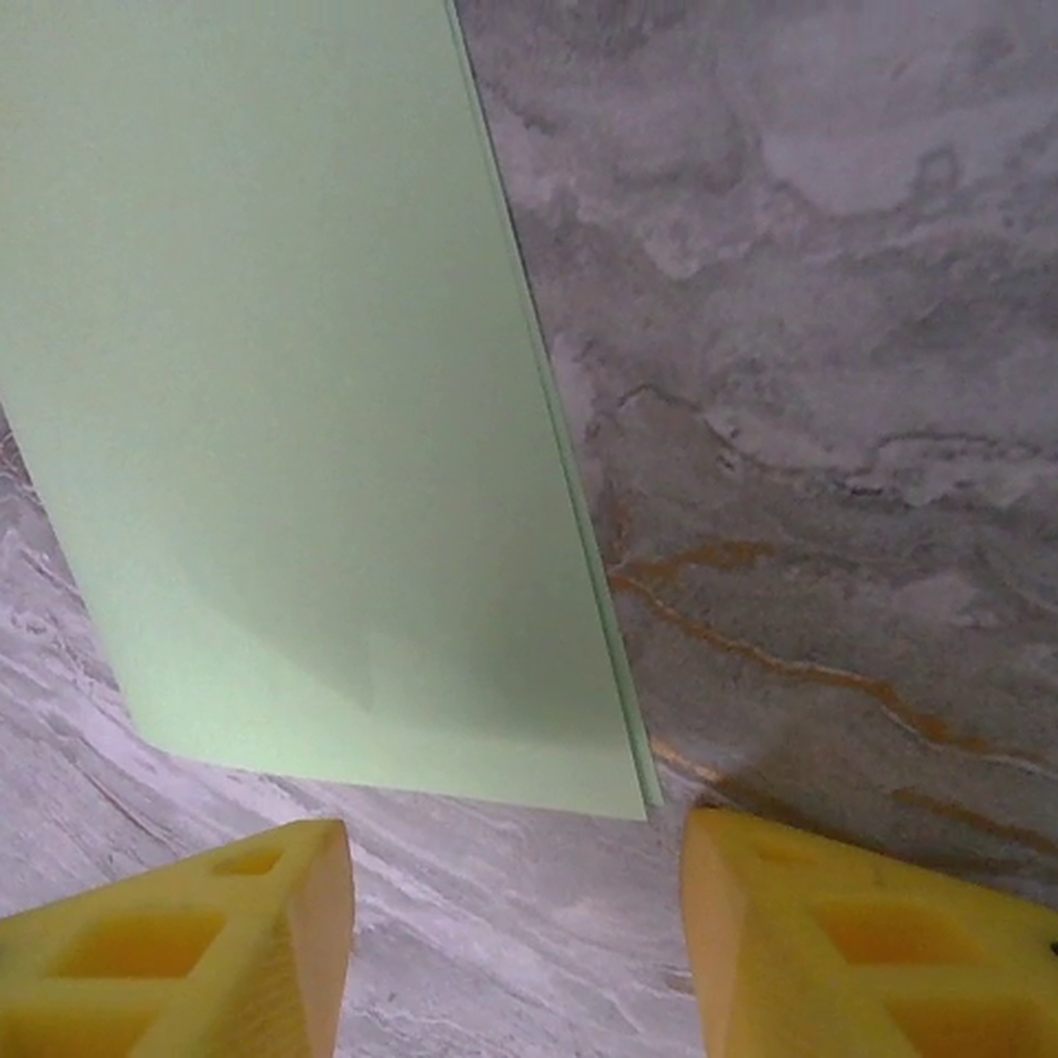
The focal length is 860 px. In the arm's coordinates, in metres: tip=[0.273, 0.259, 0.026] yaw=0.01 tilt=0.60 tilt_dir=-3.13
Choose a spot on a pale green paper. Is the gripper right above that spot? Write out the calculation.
Pale green paper: at (214, 219)
Spot straight below the gripper: (572, 795)
Gap right in the image ≈ -0.045 m
Gap up in the image ≈ 0.063 m
Image right, in the arm's axes = (cos(yaw), sin(yaw)) = (cos(0.01), sin(0.01)) = (1.000, 0.010)
Image up, in the arm's axes = (-sin(yaw), cos(yaw)) = (-0.010, 1.000)
Move = gap right × image right + gap up × image up = -0.045 × (1.000, 0.010) + 0.063 × (-0.010, 1.000) = (-0.046, 0.063) m
Goal = tip + move = (0.273, 0.259) + (-0.046, 0.063) = (0.227, 0.322) m
Distance to move = √((-0.046)² + 0.063²) = 0.078 m
Lined up (within 0.02 m)? 0.078 ≥ 0.02, so no
